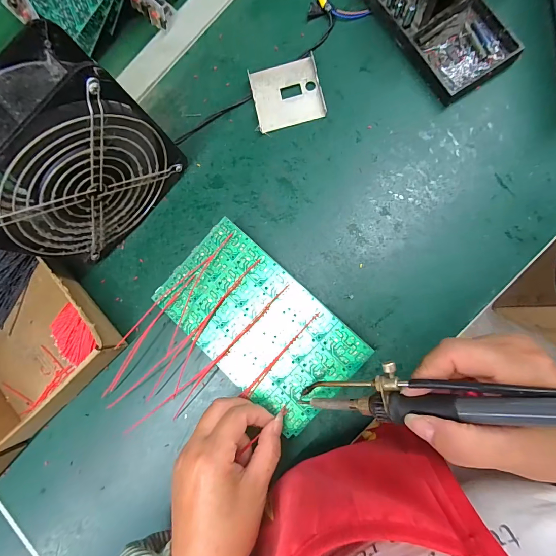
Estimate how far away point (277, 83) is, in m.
0.332
